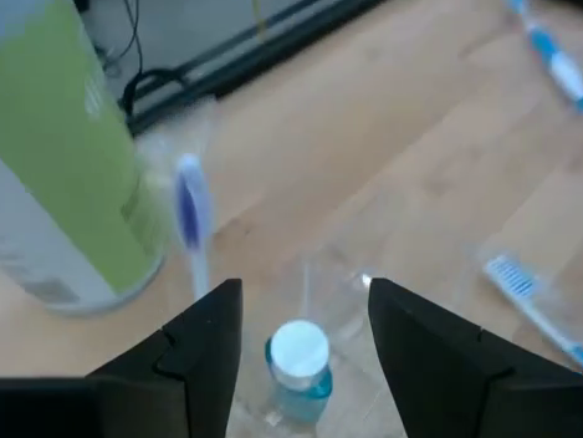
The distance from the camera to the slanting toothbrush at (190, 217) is 0.13 metres.
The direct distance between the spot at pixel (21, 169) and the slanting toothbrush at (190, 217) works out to 0.08 metres.
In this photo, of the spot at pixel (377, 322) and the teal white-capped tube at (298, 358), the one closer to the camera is the spot at pixel (377, 322).
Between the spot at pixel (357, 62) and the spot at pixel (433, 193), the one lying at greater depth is the spot at pixel (357, 62).
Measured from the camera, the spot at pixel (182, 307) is 0.26 metres away.
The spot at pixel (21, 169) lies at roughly 0.15 metres from the camera.
